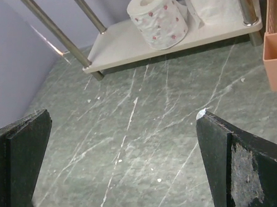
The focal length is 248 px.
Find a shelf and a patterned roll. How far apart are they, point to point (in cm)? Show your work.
Shelf: pixel (134, 46), depth ≈ 69.0 cm
Patterned roll: pixel (156, 16), depth ≈ 53.9 cm
Gap in the image plane ≈ 6.5 cm
Depth gap = 69.0 - 53.9 = 15.1 cm
Total distance = √(gap in the image plane² + depth gap²) = √(6.5² + 15.1²) = 16.4 cm
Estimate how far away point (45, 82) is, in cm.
99.4
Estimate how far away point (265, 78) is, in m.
0.489
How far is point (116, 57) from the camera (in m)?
0.704
